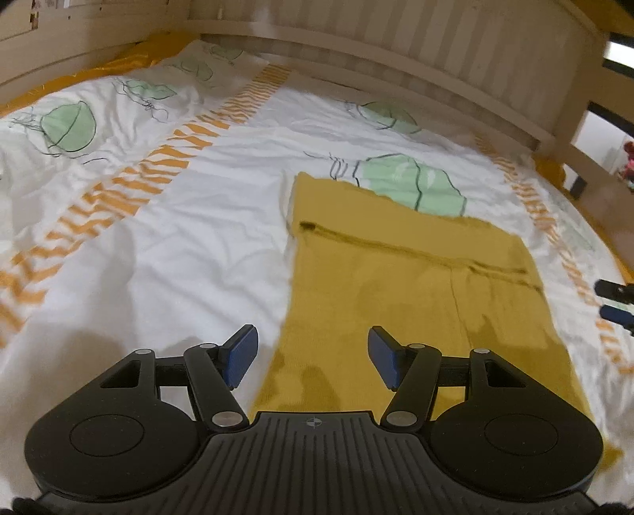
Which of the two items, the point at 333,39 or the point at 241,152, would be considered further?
the point at 333,39

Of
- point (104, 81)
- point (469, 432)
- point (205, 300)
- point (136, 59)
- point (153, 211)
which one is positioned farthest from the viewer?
point (136, 59)

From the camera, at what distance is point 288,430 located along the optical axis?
0.058 metres

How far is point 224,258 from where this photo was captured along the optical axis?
27.7 centimetres

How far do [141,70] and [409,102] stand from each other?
3.121 feet

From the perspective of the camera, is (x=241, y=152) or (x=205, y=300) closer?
(x=205, y=300)

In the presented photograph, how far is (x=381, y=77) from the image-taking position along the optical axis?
100.5 cm

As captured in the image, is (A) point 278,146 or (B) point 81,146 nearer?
(B) point 81,146

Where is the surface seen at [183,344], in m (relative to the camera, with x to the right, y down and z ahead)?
(-0.097, 0.058, 0.201)

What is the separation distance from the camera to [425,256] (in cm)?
34.8

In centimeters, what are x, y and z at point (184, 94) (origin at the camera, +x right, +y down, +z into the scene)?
(-30.2, -40.6, 56.4)

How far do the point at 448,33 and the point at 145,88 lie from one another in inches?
44.28

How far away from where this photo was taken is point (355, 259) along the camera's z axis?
317mm

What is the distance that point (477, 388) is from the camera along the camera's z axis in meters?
0.069

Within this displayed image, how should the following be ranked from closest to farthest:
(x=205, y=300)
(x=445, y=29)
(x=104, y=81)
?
(x=205, y=300) → (x=104, y=81) → (x=445, y=29)

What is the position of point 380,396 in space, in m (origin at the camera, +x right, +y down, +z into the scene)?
(0.051, 0.098, 0.206)

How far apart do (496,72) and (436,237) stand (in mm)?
1121

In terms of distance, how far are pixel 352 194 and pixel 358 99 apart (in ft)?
2.186

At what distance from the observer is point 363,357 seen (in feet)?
0.753

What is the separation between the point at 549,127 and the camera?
0.969 meters

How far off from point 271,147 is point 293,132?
0.276 ft

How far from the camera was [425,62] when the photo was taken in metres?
0.933

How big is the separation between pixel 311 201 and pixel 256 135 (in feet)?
0.765
